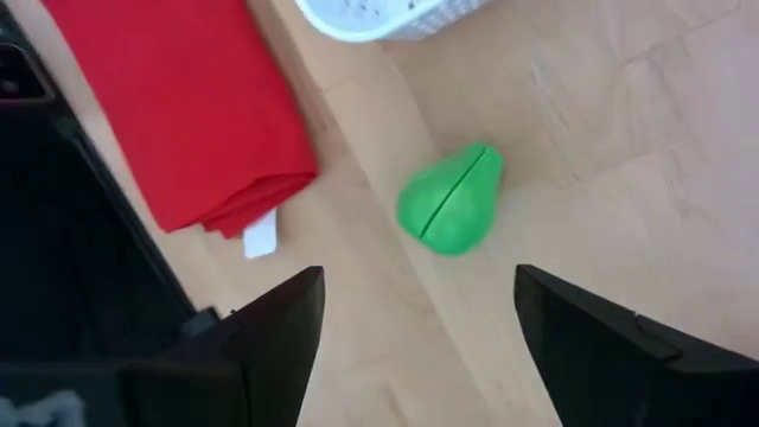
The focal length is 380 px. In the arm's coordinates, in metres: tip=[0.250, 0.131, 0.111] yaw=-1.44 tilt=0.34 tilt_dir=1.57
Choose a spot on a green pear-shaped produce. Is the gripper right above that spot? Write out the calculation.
Green pear-shaped produce: pixel (448, 195)
Going straight down, the gripper lands at: (459, 203)
Gap right in the image ≈ -0.006 m
Gap up in the image ≈ 0.004 m
Image right, in the arm's axes = (cos(yaw), sin(yaw)) = (cos(-1.44), sin(-1.44)) = (0.130, -0.991)
Image up, in the arm's axes = (-sin(yaw), cos(yaw)) = (0.991, 0.130)
Move = gap right × image right + gap up × image up = -0.006 × (0.130, -0.991) + 0.004 × (0.991, 0.130) = (0.003, 0.006) m
Goal = tip + move = (0.250, 0.131) + (0.003, 0.006) = (0.253, 0.137) m
Length of the move = √(0.003² + 0.006²) = 0.007 m
Lined up (within 0.02 m)? 0.007 < 0.02, so yes
